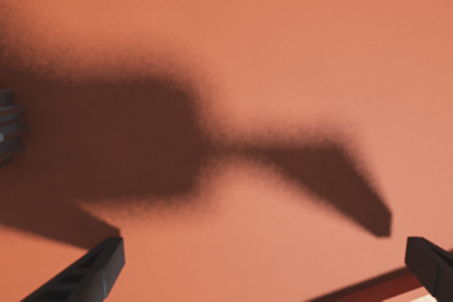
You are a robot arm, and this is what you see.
**Tell me whether pixel (417, 77) sits left of the fingers. (Y/N)**
N

**Tell me whether pixel (125, 69) sits left of the fingers. (Y/N)**
Y

**Tell me whether pixel (381, 262) sits left of the fingers. (Y/N)**
N

**Tell me whether the jaws would still fall short of the tray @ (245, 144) once pushed 2 cm along their axis. (Y/N)**
N

**Could you work out how far sideways the hand must move to line up with the tray?**
left by 0.7 cm

**Along the approach direction, how far is pixel (417, 77) past the fingertips?**
1.4 cm

